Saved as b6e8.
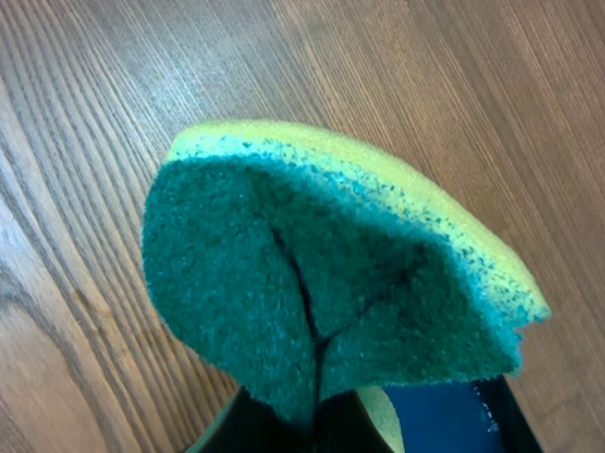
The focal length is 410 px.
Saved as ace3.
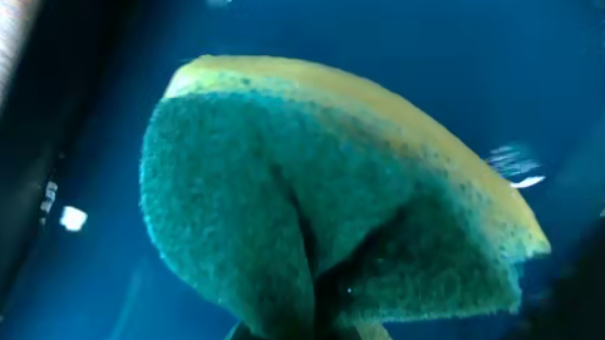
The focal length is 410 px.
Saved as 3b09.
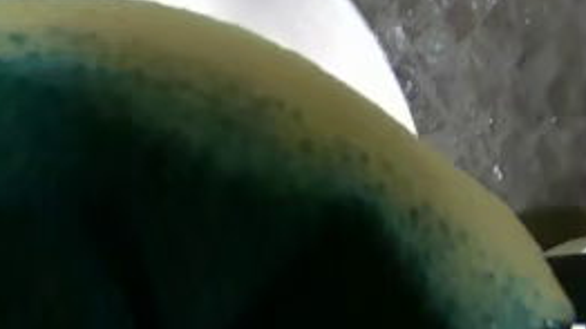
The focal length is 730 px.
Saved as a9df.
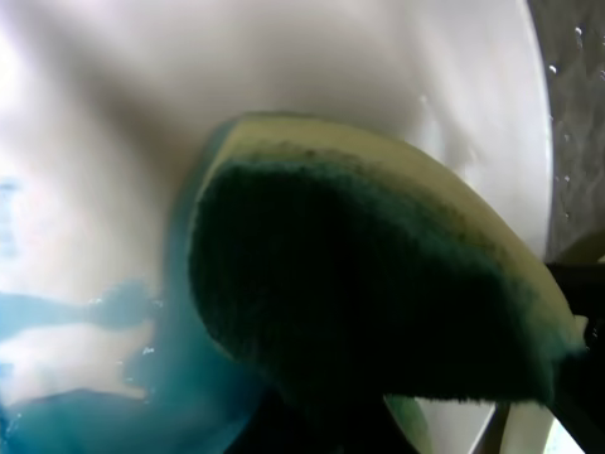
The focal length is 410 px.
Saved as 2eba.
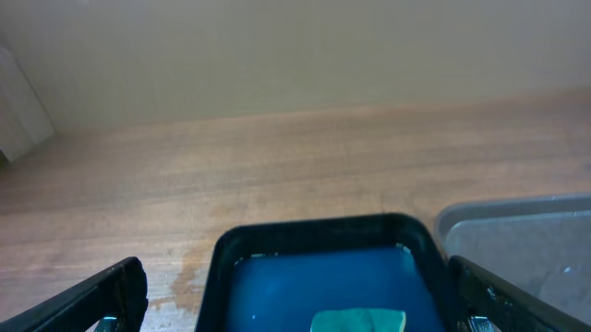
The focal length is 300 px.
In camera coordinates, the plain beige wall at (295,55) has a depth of fifty-four centimetres.
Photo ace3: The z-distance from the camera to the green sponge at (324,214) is seven centimetres.
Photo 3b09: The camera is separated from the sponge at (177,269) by seven centimetres.
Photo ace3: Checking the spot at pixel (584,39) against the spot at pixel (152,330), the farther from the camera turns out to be the spot at pixel (152,330).
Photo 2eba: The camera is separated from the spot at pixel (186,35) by fifty-two centimetres.
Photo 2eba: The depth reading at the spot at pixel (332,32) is fifty-two centimetres.
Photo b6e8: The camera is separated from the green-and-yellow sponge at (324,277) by seven centimetres.
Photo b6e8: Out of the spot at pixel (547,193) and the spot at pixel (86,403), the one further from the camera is the spot at pixel (547,193).
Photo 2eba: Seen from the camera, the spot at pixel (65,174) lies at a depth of forty-eight centimetres.
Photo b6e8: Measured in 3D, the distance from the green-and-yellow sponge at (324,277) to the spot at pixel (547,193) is thirty-five centimetres.
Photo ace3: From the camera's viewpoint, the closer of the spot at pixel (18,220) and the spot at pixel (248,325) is the spot at pixel (248,325).
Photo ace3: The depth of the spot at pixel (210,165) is seven centimetres.
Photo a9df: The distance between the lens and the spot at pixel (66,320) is seven centimetres.
